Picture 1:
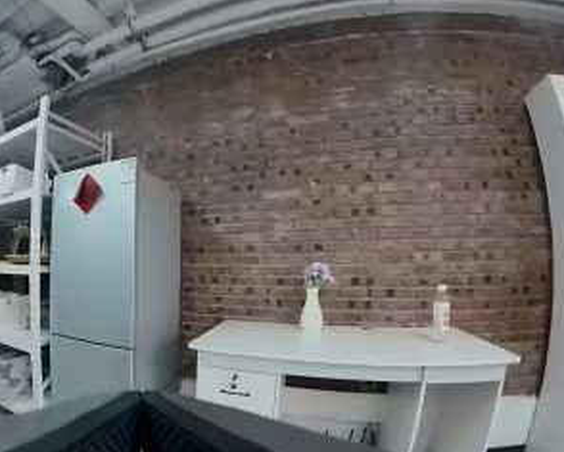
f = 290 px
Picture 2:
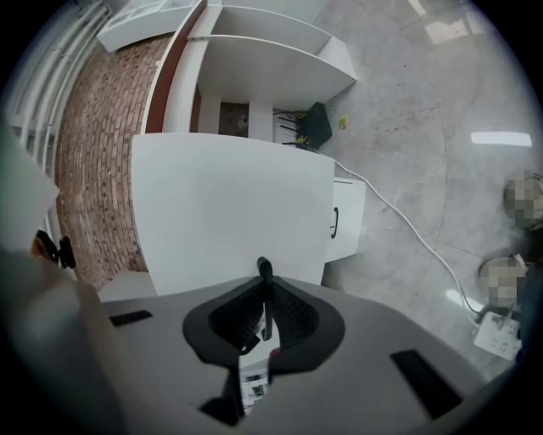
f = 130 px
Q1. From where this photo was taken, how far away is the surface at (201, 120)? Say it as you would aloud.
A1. Two feet.

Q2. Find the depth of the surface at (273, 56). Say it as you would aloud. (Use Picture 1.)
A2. Six feet.

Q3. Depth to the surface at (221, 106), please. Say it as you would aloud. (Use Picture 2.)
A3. Two feet.

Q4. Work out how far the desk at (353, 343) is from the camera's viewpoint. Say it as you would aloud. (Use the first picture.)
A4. Four feet.

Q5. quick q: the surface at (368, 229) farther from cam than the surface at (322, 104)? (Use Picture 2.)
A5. No.

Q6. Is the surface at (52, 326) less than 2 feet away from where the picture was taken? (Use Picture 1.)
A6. No.

